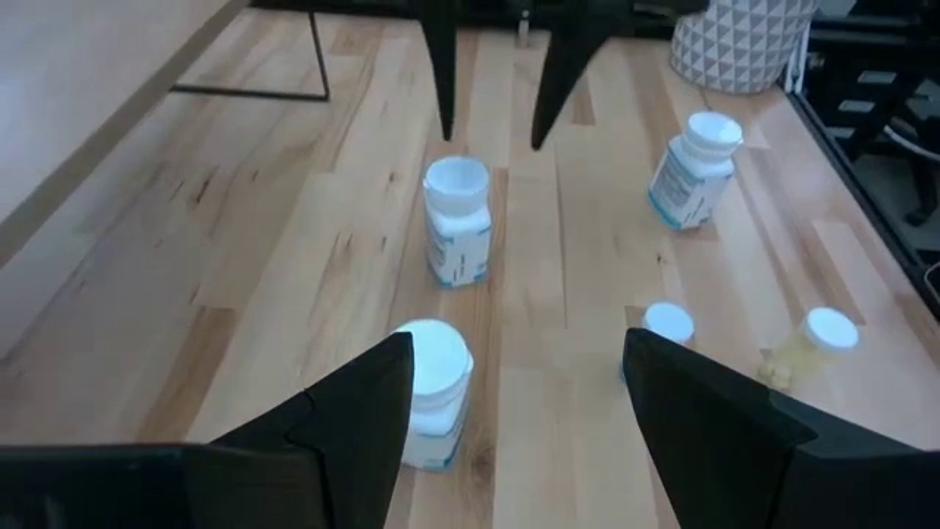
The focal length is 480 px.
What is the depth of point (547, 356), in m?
0.313
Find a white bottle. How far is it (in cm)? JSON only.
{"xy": [696, 166], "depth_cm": 35.6}
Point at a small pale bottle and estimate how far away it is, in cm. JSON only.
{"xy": [820, 343], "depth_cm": 26.1}
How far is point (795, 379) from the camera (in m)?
0.293
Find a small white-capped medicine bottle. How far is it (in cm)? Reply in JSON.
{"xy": [442, 353], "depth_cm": 21.5}
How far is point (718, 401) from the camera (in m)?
0.070
